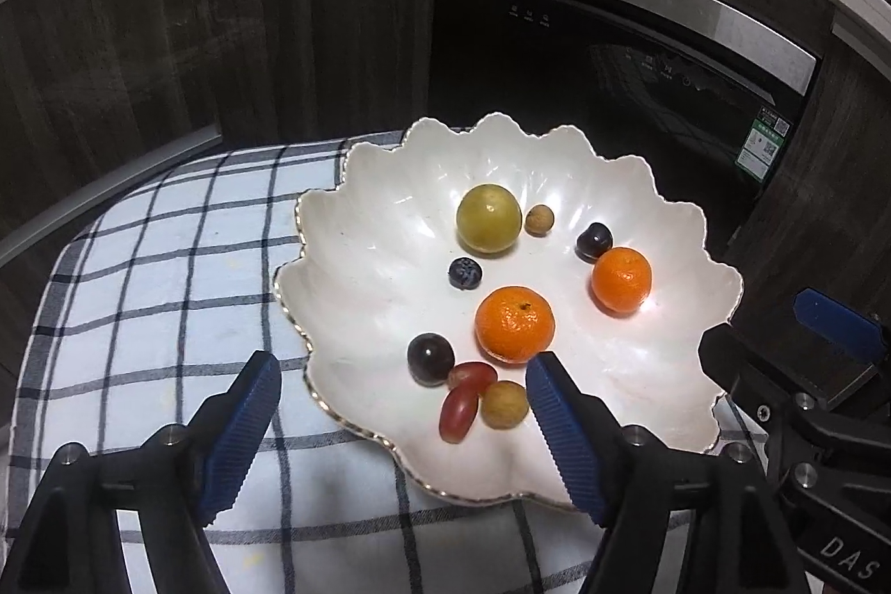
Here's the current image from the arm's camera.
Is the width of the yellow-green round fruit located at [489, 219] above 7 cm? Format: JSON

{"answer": false}

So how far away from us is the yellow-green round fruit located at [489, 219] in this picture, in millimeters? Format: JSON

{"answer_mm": 265}

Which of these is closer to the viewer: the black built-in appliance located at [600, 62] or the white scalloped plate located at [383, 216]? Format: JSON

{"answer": "white scalloped plate"}

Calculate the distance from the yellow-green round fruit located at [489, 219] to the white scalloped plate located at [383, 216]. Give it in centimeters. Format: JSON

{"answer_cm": 7.6}

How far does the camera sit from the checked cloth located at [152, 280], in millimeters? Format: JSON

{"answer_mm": 266}

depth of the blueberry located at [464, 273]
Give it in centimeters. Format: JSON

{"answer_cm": 26.0}

